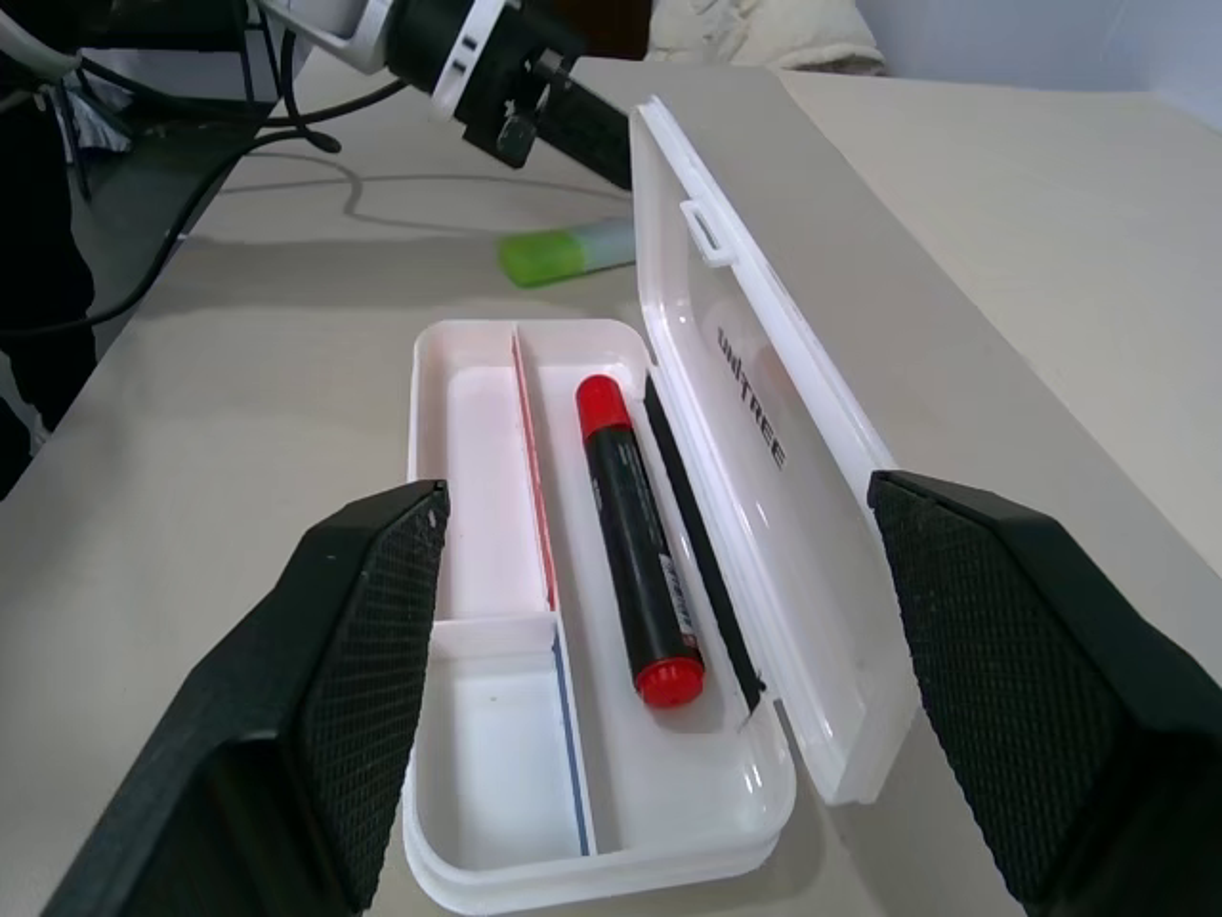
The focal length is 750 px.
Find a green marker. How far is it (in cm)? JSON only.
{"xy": [537, 258], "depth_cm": 35.0}
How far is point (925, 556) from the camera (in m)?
0.089
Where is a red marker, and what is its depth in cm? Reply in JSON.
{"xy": [659, 635], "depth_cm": 19.1}
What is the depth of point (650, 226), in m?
0.262
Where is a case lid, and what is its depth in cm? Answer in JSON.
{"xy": [783, 449], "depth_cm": 17.7}
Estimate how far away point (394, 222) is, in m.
0.379
